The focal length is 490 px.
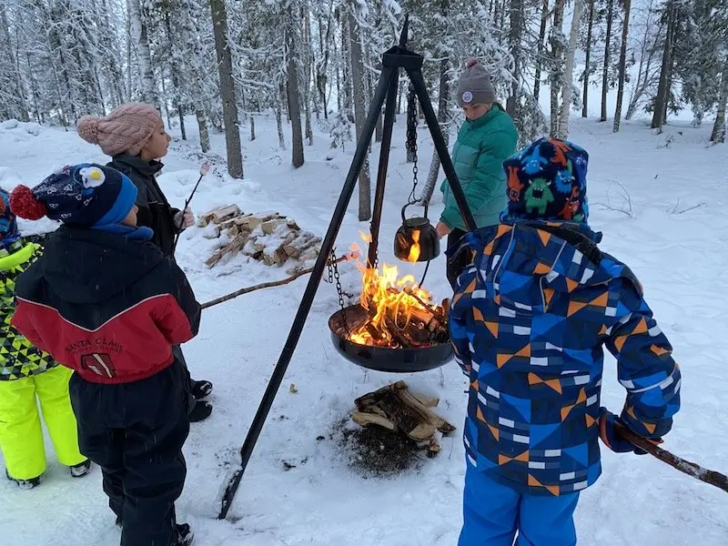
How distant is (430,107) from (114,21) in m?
36.2

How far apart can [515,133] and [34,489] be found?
14.4 ft

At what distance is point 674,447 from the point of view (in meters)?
3.43

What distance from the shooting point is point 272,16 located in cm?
1555

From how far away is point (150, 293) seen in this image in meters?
2.24

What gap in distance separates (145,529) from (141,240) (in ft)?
4.85

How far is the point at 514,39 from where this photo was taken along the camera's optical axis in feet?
40.0

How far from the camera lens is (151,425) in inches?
95.3

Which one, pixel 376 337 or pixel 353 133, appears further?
pixel 353 133

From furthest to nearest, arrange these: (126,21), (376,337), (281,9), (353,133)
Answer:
1. (126,21)
2. (353,133)
3. (281,9)
4. (376,337)

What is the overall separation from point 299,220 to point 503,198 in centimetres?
531

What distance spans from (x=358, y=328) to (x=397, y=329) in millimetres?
322

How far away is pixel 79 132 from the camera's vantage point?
10.1ft

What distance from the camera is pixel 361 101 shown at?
10.6 metres

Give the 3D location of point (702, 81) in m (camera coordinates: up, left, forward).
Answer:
(9.67, -17.11, 24.55)

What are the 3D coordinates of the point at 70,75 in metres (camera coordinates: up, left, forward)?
(11.80, 17.49, 28.98)

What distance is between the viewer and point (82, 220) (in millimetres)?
2115

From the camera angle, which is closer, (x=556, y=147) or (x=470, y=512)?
(x=556, y=147)

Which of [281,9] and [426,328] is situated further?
[281,9]

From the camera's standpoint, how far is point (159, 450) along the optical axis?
250 cm

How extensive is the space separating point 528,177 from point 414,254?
181 cm

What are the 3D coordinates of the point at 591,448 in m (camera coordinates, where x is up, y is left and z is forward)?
(-0.70, -0.91, 1.94)

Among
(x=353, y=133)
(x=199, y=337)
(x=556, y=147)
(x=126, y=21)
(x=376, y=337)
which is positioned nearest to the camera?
(x=556, y=147)
